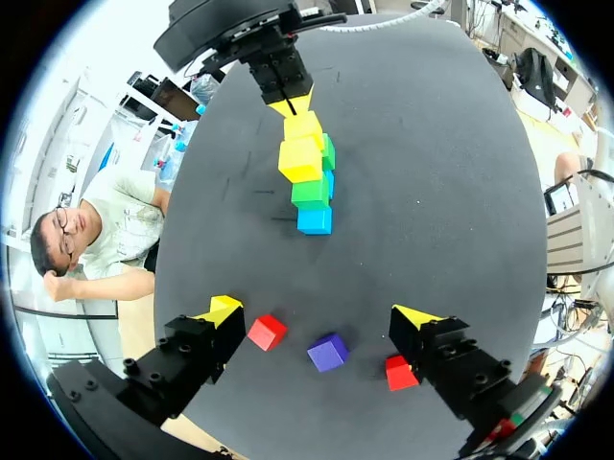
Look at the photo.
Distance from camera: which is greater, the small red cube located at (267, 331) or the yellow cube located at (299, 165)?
The small red cube.
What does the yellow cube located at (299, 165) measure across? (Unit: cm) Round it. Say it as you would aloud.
Four centimetres.
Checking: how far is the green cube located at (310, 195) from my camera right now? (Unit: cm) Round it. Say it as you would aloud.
Eighteen centimetres.
